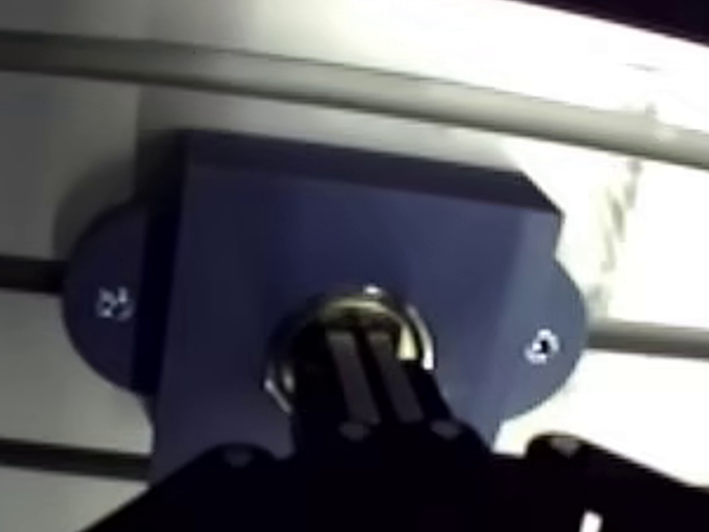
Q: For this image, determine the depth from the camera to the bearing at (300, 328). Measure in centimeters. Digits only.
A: 17.5
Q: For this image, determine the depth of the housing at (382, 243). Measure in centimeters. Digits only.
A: 17.4
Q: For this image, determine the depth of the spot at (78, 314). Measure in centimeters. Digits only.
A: 18.5
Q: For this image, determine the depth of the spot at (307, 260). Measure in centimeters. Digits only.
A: 17.3
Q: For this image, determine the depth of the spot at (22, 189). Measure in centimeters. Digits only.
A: 18.1
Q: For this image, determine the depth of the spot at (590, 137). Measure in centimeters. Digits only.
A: 20.1
